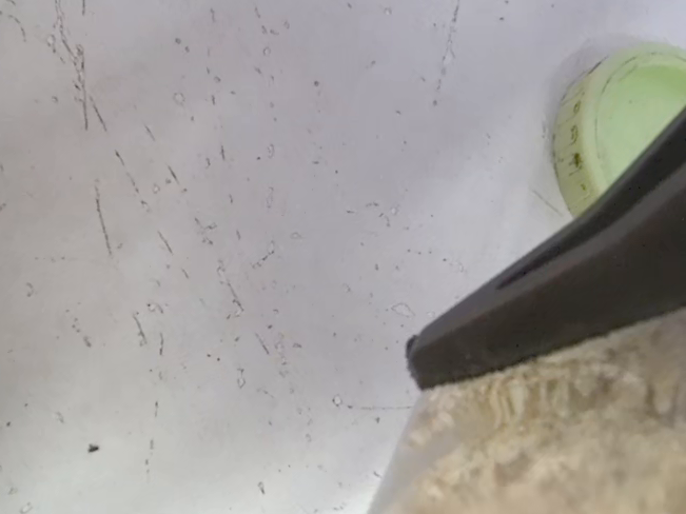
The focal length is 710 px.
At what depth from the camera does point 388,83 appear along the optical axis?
0.831 feet

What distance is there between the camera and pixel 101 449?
0.20m

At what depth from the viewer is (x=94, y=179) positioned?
0.21 m

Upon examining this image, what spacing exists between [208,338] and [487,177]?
0.11 metres

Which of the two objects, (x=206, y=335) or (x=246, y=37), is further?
(x=246, y=37)

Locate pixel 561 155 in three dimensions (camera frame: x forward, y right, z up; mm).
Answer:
(266, 79, 34)

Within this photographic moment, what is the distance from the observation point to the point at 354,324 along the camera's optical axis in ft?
0.75

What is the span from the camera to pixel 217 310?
217 millimetres

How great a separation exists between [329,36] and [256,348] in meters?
0.10

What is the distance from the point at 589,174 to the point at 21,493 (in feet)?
0.68

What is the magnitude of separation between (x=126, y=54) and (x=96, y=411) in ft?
0.34

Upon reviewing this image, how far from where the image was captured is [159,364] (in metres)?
0.21

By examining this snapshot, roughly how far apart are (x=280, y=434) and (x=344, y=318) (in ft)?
0.13

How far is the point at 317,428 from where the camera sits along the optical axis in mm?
218

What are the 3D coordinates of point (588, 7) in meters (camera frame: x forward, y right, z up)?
(0.290, 0.095, 0.091)

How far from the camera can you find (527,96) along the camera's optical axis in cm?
27.1

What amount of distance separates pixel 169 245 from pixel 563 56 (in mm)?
166

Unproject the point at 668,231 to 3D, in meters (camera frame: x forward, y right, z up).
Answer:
(0.083, 0.037, 0.002)

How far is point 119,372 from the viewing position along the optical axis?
0.666 ft
